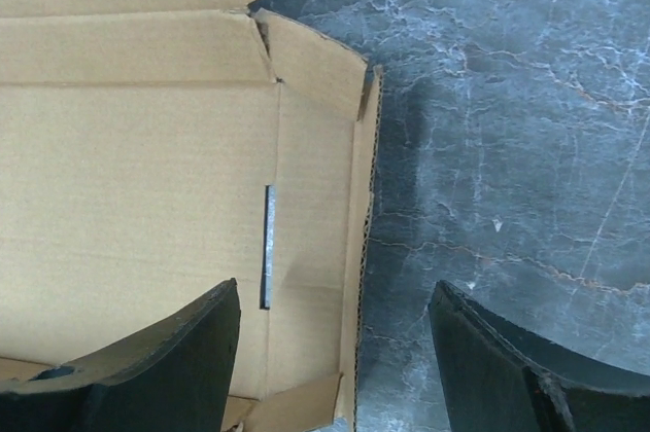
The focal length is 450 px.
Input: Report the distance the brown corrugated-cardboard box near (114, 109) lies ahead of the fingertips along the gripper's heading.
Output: 80 millimetres
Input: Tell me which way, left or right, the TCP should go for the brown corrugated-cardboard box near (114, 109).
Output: left
